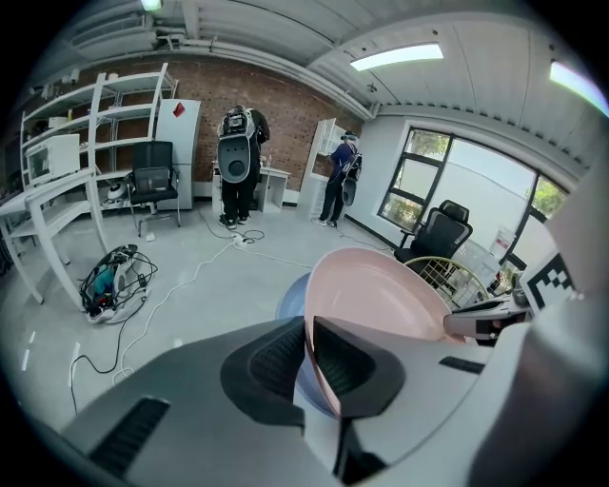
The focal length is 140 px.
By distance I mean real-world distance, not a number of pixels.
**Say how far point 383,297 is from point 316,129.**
about 3.30 metres

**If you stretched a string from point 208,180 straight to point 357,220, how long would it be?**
about 3.18 metres

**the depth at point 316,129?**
about 2.41 metres

